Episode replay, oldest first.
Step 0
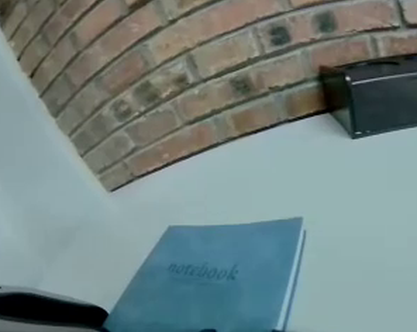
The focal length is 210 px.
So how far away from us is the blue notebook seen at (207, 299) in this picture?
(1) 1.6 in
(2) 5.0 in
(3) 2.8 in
2
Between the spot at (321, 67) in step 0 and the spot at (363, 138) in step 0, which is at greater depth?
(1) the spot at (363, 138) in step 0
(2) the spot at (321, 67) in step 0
2
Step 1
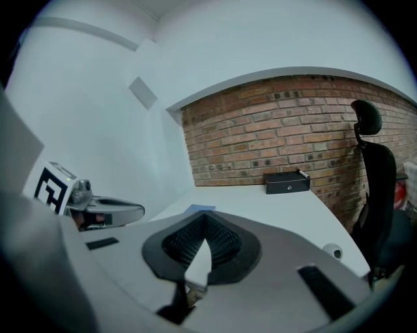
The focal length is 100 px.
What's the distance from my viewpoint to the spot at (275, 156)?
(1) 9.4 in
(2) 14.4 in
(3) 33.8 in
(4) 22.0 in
4
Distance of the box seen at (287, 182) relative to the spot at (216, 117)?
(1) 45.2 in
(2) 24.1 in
2
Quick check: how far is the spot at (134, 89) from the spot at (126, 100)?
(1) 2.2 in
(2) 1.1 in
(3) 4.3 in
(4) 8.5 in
3
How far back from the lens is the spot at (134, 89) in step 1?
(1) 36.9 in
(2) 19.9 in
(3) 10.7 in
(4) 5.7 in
2
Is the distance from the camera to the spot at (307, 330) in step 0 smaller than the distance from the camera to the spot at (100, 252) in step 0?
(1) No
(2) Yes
2
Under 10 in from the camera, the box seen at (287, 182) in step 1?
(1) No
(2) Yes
1
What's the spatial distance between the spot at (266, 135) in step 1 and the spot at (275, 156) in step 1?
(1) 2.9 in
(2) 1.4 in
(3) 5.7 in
3
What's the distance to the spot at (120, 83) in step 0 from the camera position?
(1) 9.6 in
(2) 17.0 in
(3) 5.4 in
2
